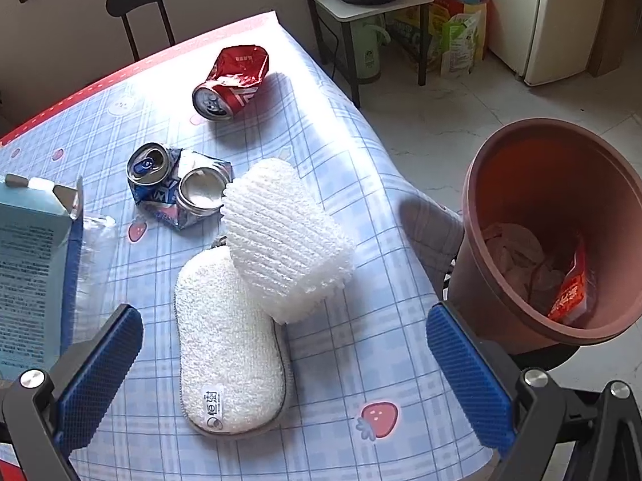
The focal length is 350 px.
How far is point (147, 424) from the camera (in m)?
0.236
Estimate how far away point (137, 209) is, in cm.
36.7
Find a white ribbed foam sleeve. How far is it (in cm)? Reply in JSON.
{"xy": [290, 251], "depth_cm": 22.1}
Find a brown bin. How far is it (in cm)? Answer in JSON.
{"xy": [547, 176], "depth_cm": 36.3}
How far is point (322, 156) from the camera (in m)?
0.304
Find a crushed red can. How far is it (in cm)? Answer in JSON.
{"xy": [233, 81], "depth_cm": 39.5}
